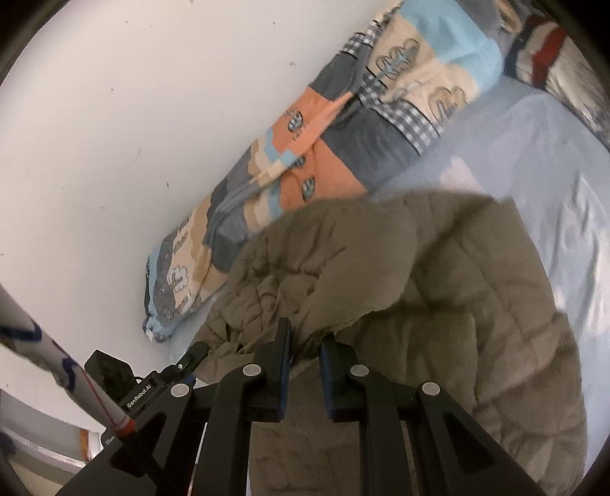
What's the distance from my viewpoint to the point at <138, 191>? (Unit: centimetres) Format: JSON
Answer:
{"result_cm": 88.3}
What's the distance from my viewpoint to the point at <450, 284>? (Unit: centimetres) Format: JSON
Answer:
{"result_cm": 21.2}
What's the distance from my viewpoint to the point at <304, 175>? (Unit: centimetres) Format: JSON
Answer:
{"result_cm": 44.2}
What's the distance from my viewpoint to the point at <313, 68>? (Unit: centimetres) Format: JSON
Answer:
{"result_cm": 58.6}
What's the distance from my viewpoint to the point at <213, 172>? (Unit: centimetres) Format: JSON
Answer:
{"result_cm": 88.9}
What's the distance from my viewpoint to the point at <175, 258>? (Unit: centimetres) Format: JSON
Answer:
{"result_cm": 78.1}
